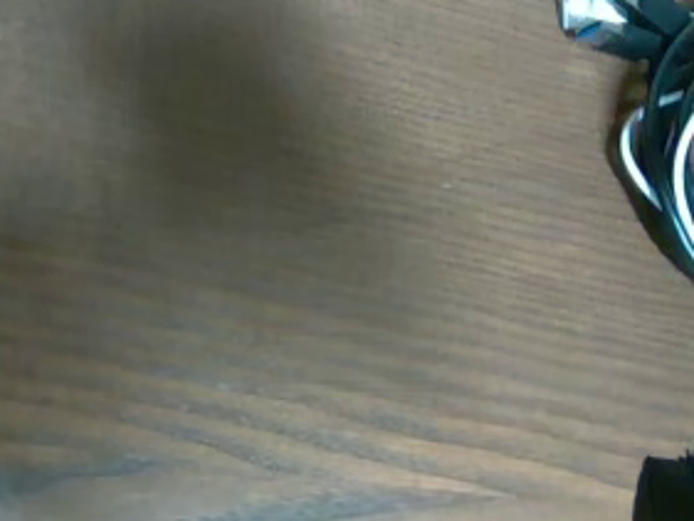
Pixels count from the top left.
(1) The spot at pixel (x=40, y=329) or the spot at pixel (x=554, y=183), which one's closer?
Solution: the spot at pixel (x=40, y=329)
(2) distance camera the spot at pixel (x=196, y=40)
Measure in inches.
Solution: 10.1 inches
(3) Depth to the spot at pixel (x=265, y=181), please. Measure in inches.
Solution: 10.0 inches
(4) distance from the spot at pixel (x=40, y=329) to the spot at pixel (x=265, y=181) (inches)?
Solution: 3.2 inches
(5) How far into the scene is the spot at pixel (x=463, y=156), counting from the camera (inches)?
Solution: 11.0 inches
